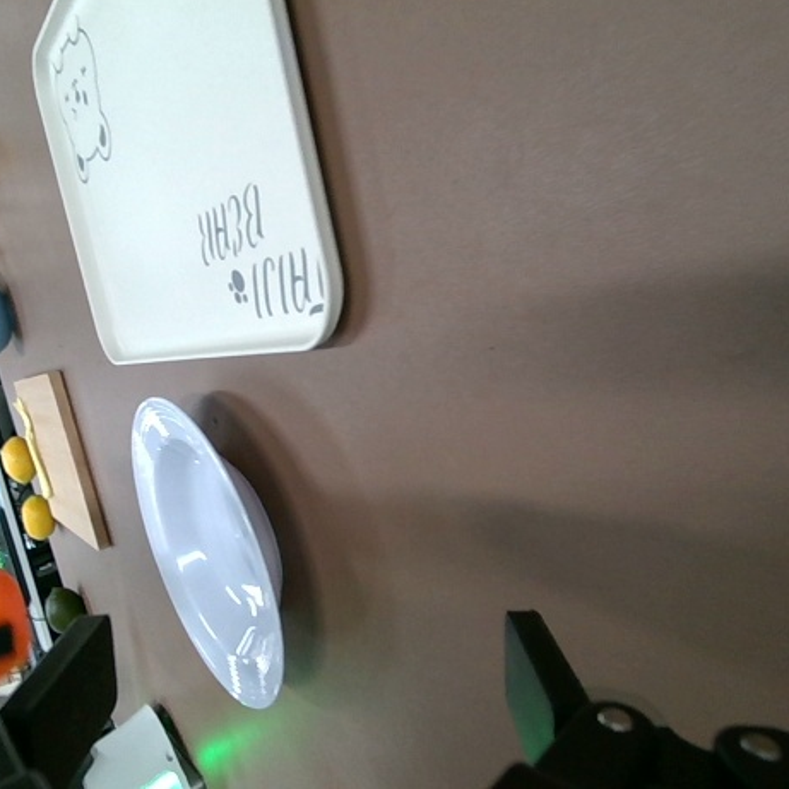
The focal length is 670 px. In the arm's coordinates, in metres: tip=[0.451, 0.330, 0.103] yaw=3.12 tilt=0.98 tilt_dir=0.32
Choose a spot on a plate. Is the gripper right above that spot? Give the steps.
Plate: pixel (207, 527)
Spot straight below the gripper: (571, 488)
Gap right in the picture ≈ -0.292 m
Gap up in the picture ≈ -0.175 m
Picture right, in the arm's axes = (cos(yaw), sin(yaw)) = (cos(3.12), sin(3.12)) = (-1.000, 0.022)
Picture up, in the arm's axes = (-sin(yaw), cos(yaw)) = (-0.022, -1.000)
Move = gap right × picture right + gap up × picture up = -0.292 × (-1.000, 0.022) + (-0.175) × (-0.022, -1.000) = (0.296, 0.169) m
New position = tip + move = (0.451, 0.330) + (0.296, 0.169) = (0.747, 0.499) m
Distance to move = √(0.296² + 0.169²) = 0.341 m
Lined up (within 0.02 m)? 0.341 ≥ 0.02, so no
